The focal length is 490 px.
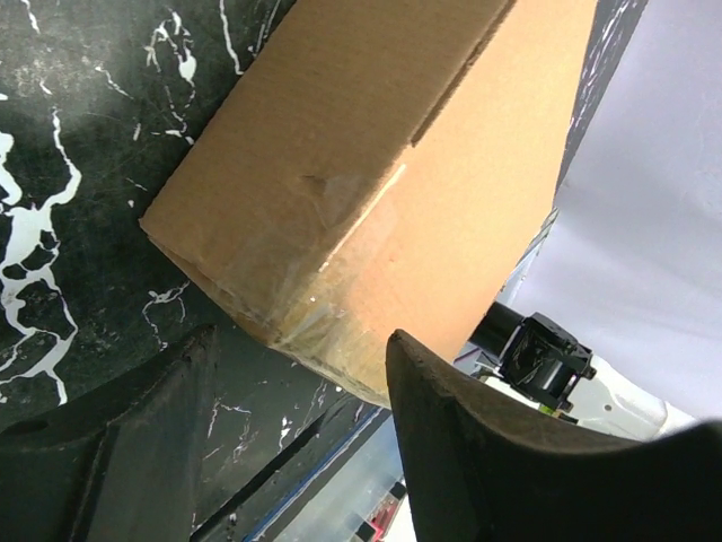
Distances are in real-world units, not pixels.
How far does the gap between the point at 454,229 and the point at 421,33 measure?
0.254ft

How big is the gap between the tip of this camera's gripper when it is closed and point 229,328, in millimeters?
81

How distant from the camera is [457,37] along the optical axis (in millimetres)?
138

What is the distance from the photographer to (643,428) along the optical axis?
53.0 cm

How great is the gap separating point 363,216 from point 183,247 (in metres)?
0.05

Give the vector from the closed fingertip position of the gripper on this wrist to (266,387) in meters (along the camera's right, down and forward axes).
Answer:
(-0.036, 0.049, 0.132)

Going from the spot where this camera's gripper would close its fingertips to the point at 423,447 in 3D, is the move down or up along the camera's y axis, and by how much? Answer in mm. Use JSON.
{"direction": "down", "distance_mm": 18}

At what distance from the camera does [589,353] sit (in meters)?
0.56

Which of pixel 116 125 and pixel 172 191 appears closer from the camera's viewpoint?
pixel 116 125

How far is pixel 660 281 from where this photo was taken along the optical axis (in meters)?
0.77

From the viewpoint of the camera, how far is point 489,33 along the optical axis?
138mm

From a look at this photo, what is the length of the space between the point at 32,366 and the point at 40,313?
0.02 meters

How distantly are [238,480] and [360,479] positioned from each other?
355 millimetres

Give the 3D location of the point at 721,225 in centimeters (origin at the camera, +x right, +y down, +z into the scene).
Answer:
(47.2, -6.0, 69.2)

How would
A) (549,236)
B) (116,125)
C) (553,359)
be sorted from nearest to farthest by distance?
(116,125), (553,359), (549,236)

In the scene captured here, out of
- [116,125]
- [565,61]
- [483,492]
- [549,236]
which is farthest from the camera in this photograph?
[549,236]

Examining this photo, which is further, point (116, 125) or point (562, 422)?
point (116, 125)

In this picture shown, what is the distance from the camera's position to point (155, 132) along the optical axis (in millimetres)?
136

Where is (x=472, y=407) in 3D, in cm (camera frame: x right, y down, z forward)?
(1.9, 2.3, 8.6)

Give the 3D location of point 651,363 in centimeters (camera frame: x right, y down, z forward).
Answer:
(46.5, 14.9, 83.4)

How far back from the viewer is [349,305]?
14.8 centimetres

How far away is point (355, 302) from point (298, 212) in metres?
0.04

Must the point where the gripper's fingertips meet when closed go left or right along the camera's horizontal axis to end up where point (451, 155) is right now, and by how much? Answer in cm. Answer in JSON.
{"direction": "right", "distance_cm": 4.7}

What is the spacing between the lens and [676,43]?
2.078ft

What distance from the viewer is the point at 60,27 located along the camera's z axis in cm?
10.2

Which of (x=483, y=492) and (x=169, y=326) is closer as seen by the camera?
(x=483, y=492)

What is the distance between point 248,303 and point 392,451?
649 mm
